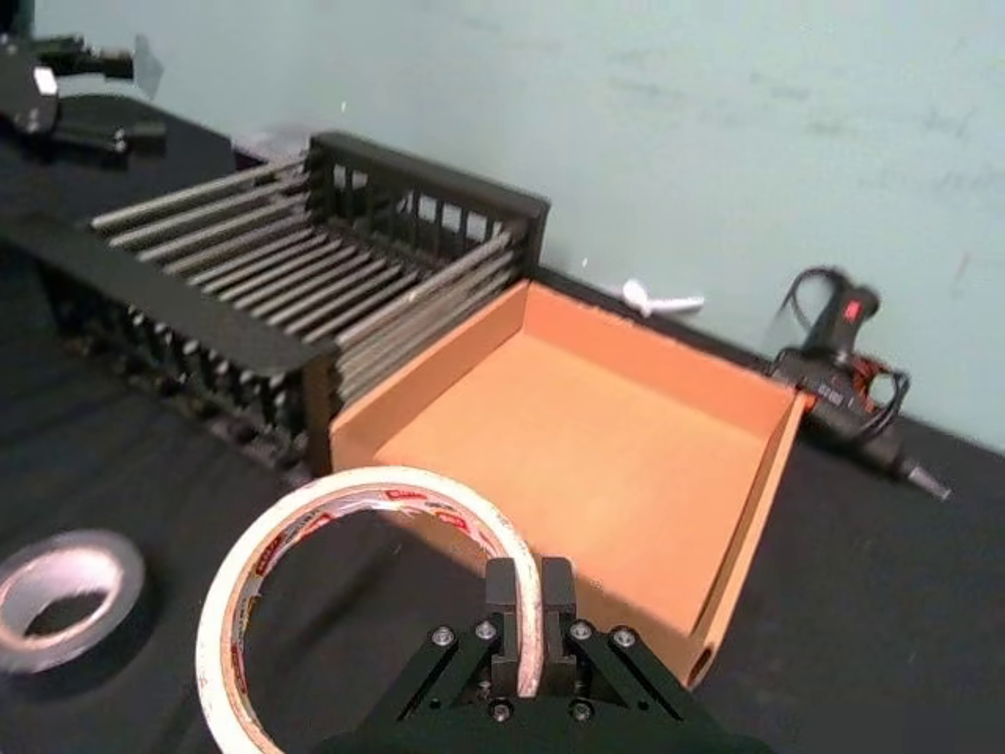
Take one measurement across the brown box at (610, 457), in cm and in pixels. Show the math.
Physical span ≈ 20.2 cm
Endpoints: (431, 348), (755, 546)
Span in pixels = √((755 − 431)² + (546 − 348)²) = 380 px
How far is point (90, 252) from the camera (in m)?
0.318
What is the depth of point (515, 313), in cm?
44.4
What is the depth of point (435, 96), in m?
0.553
